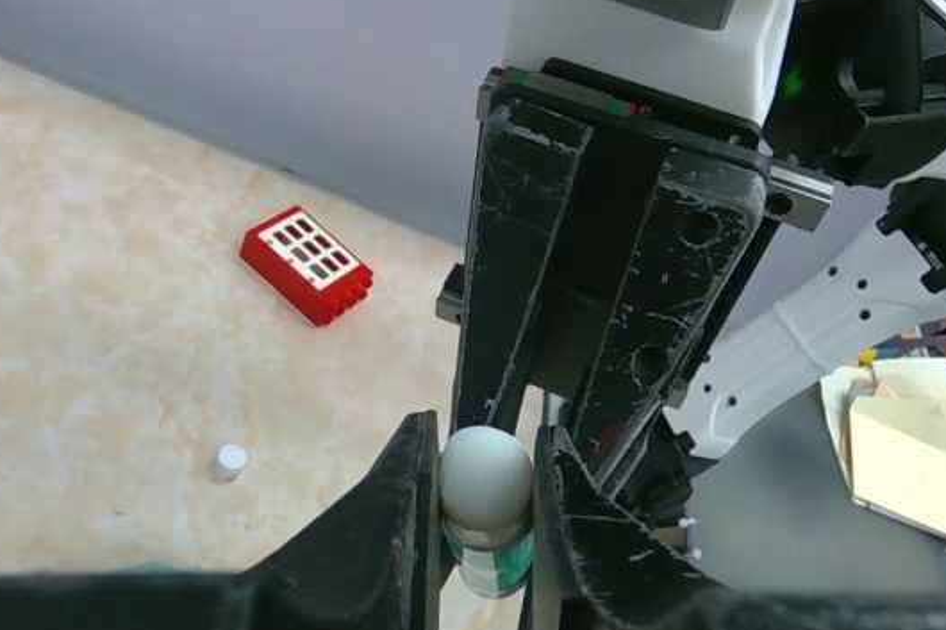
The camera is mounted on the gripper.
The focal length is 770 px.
Input: Can you tell how far the small white cap at (234, 457) is from the camera?
(1) 0.957 metres
(2) 0.543 metres
Output: (2) 0.543 metres
Input: With respect to the gripper, is the small white cap at (234, 457) located on the left or on the right?
(1) right
(2) left
Output: (2) left
